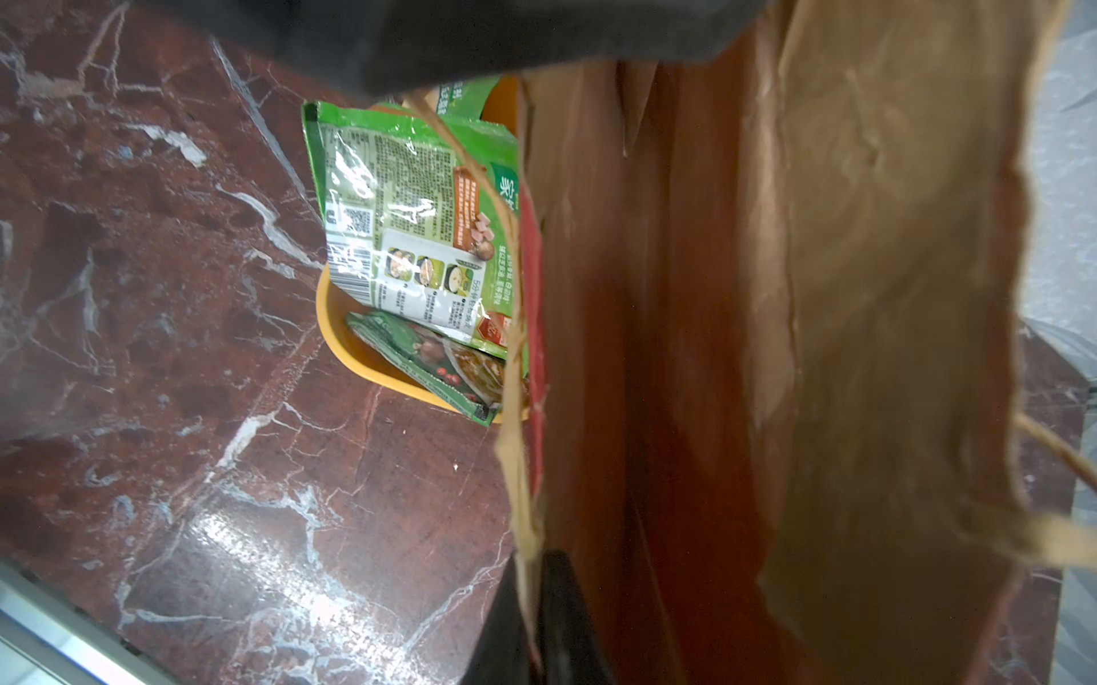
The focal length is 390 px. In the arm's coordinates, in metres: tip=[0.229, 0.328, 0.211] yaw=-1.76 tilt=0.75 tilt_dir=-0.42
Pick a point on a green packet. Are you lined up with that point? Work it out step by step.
Green packet: at (413, 226)
Going straight down, the gripper lands at: (480, 492)
Gap right in the image ≈ -0.052 m
Gap up in the image ≈ 0.145 m
Image right, in the arm's axes = (cos(yaw), sin(yaw)) = (cos(-1.76), sin(-1.76)) = (-0.188, -0.982)
Image up, in the arm's axes = (-sin(yaw), cos(yaw)) = (0.982, -0.188)
Move = gap right × image right + gap up × image up = -0.052 × (-0.188, -0.982) + 0.145 × (0.982, -0.188) = (0.152, 0.024) m
Target = tip + move = (0.229, 0.328) + (0.152, 0.024) = (0.381, 0.352) m
Distance to move = √(0.152² + 0.024²) = 0.154 m
Lined up (within 0.02 m)? 0.154 ≥ 0.02, so no
